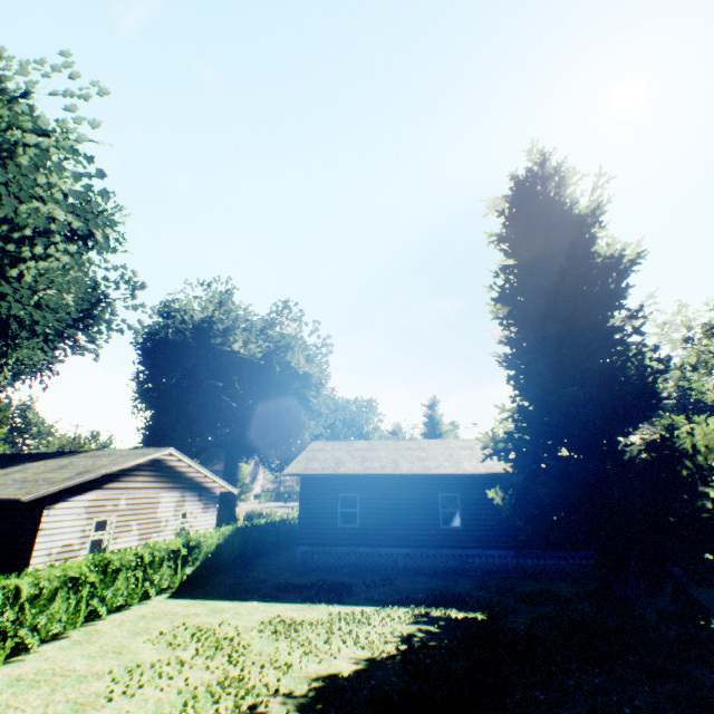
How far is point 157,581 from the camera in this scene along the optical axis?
13.4m

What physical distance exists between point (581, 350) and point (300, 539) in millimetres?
15259

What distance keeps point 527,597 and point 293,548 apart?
601 inches

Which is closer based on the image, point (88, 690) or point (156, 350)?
point (88, 690)

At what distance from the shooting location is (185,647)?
361 inches

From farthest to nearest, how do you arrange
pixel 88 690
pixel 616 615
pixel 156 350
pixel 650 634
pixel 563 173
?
pixel 156 350 > pixel 563 173 > pixel 616 615 > pixel 650 634 > pixel 88 690

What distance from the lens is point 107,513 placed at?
15.8m

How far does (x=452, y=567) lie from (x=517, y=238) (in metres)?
16.3

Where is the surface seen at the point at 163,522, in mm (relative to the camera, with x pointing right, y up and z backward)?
(-10081, -8629, -18594)

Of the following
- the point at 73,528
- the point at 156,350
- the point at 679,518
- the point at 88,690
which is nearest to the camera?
the point at 88,690

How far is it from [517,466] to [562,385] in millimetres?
4005

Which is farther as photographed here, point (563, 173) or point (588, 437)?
point (563, 173)

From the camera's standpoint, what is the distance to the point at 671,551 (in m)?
10.8

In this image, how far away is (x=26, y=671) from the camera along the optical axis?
321 inches

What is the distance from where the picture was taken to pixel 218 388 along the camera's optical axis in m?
28.3

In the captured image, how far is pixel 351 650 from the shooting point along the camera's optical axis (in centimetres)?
910

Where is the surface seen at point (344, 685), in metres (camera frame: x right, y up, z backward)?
(-0.27, -6.87, -7.47)

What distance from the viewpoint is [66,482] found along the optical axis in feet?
45.3

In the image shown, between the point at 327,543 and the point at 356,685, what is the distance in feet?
34.4

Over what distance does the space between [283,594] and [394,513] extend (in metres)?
6.26

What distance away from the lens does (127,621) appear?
11047 millimetres

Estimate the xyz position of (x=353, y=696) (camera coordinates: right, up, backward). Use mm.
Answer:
(-78, -6795, -7141)

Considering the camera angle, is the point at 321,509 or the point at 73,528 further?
the point at 321,509
